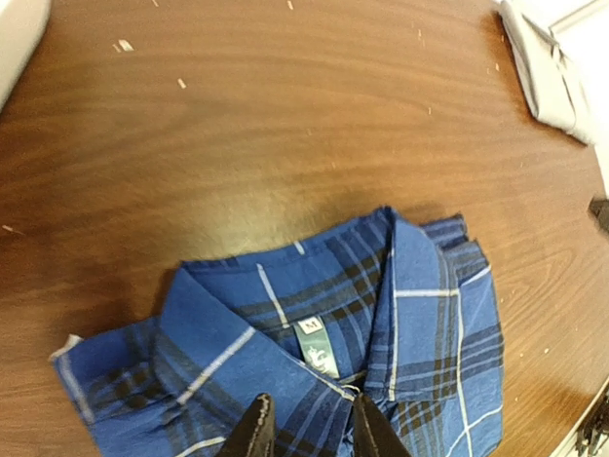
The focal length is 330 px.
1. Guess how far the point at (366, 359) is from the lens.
17.1 cm
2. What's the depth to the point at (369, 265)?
18.2 cm
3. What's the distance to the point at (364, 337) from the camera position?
17.1 cm
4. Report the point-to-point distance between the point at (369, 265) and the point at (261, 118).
11.8 cm
